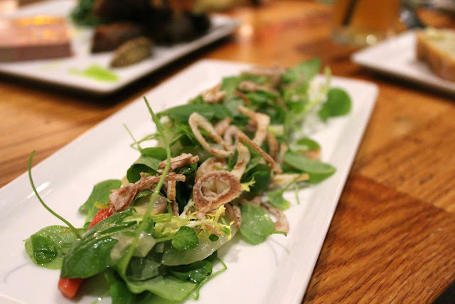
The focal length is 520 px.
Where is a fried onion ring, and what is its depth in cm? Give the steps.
Position in the image: (220, 195)
Opposite edges: (194, 201), (238, 179)
Size in the image = √((238 − 194)² + (201 − 179)²) = 49 px
Actual size ≈ 2.9 cm
Depth = focal length × actual size / size in the image = 520 × 2.9 / 49 = 30.8 cm
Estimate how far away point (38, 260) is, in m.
0.280
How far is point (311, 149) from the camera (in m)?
0.397
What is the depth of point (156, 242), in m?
0.275
